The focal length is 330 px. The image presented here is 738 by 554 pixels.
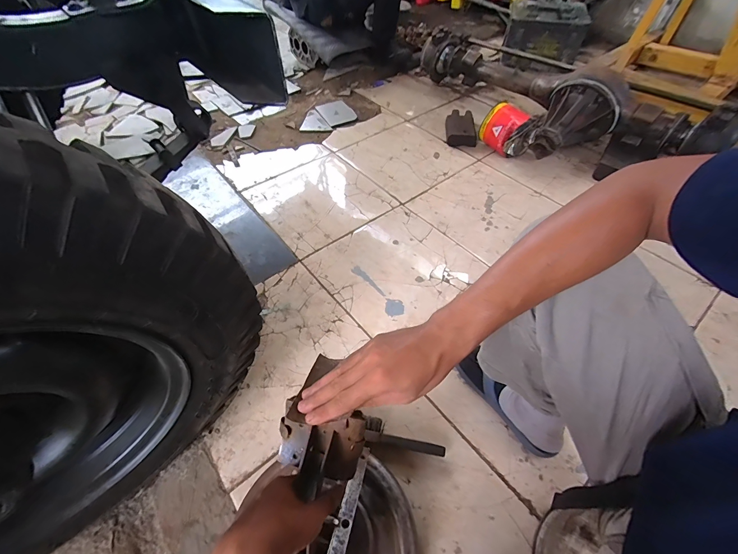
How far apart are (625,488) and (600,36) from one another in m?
2.677

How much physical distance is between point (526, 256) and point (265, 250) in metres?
0.794

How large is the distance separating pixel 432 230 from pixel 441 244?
6.3 cm

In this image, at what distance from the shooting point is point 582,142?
127.2 cm

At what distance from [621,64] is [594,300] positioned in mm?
1599

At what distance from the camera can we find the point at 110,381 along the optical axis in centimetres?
45.6

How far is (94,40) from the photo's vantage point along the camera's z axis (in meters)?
0.461

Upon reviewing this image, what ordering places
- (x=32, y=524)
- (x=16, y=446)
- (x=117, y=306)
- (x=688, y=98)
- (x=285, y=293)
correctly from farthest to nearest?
(x=688, y=98), (x=285, y=293), (x=32, y=524), (x=16, y=446), (x=117, y=306)

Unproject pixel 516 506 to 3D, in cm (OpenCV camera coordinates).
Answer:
(26.1, 40.7, 57.9)

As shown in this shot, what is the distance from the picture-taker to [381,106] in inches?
62.30

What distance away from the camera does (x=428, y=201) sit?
1.143 meters

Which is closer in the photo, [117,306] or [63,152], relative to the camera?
[63,152]

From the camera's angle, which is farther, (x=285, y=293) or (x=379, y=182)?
(x=379, y=182)

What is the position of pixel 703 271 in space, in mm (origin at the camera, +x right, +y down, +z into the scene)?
(279, -5, 272)

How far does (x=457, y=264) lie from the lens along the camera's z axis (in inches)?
37.56

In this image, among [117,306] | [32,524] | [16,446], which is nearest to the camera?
[117,306]

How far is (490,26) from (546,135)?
1.596m

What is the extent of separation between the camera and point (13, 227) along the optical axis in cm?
22.9

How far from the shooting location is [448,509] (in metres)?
0.576

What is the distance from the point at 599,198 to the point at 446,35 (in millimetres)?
1560

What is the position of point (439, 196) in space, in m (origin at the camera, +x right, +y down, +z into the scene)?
(0.248, -0.284, 1.151)

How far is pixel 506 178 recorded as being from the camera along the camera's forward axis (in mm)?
1225
